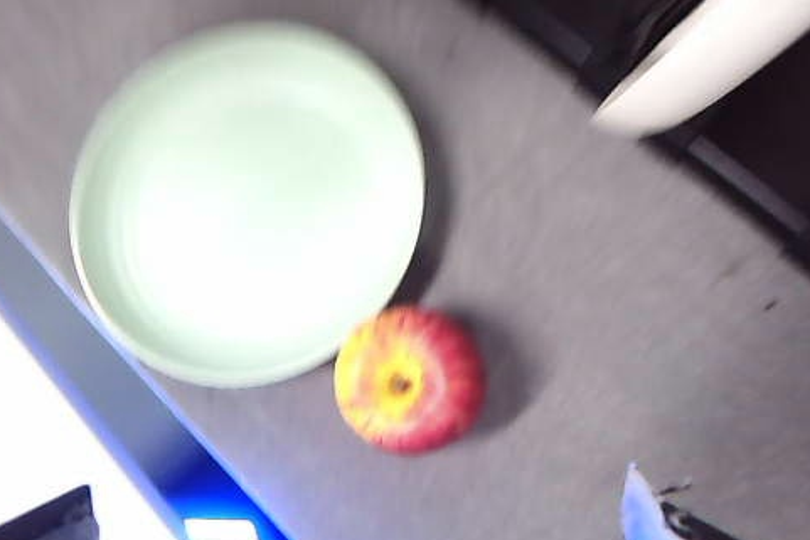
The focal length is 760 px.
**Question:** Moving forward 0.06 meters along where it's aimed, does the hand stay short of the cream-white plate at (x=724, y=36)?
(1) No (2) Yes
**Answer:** 2

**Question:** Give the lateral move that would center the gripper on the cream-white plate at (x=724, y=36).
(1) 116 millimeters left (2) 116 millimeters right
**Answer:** 2

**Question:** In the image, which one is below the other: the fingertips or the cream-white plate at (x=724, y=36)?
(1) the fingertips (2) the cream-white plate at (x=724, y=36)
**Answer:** 1

